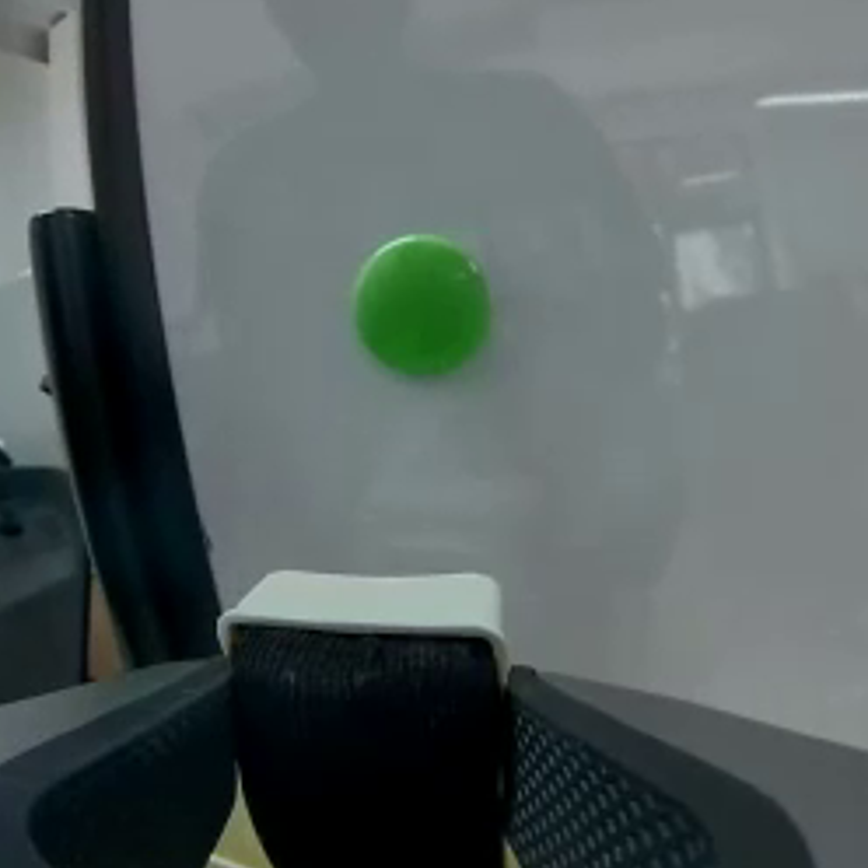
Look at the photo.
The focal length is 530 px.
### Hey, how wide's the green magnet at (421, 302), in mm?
Around 33 millimeters.

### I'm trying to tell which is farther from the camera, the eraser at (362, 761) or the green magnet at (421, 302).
The green magnet.

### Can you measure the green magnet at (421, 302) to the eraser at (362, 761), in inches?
Around 3.8 inches.

